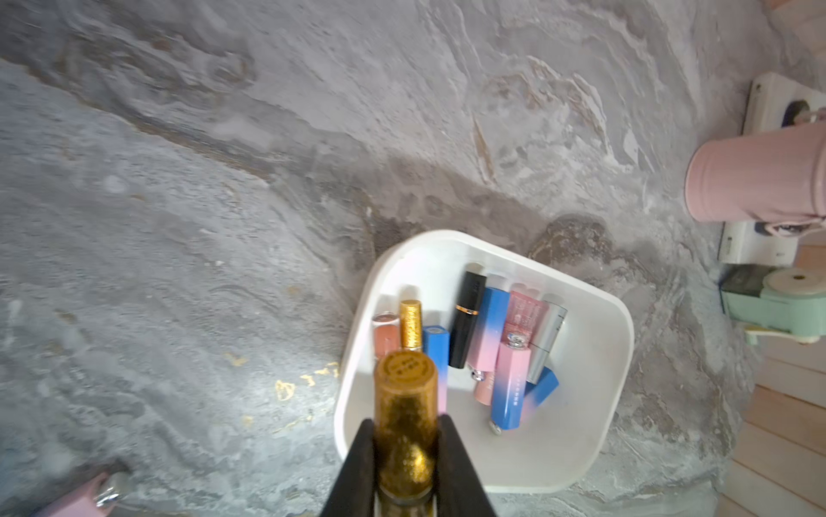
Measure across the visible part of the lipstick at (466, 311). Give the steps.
Real size ≈ 8.0 cm
Edge pixels: (453, 367), (476, 274)
Size in pixels = √((476 − 453)² + (367 − 274)²) = 96 px
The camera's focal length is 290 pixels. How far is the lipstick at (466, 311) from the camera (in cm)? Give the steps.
Depth = focal length × real size ÷ size in pixels = 290 × 8.0 ÷ 96 = 24.2 cm
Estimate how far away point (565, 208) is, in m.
0.289
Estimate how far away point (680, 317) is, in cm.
37.2
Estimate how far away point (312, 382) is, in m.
0.231
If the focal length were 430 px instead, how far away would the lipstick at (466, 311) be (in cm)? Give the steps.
Depth = focal length × real size ÷ size in pixels = 430 × 8.0 ÷ 96 = 35.8 cm
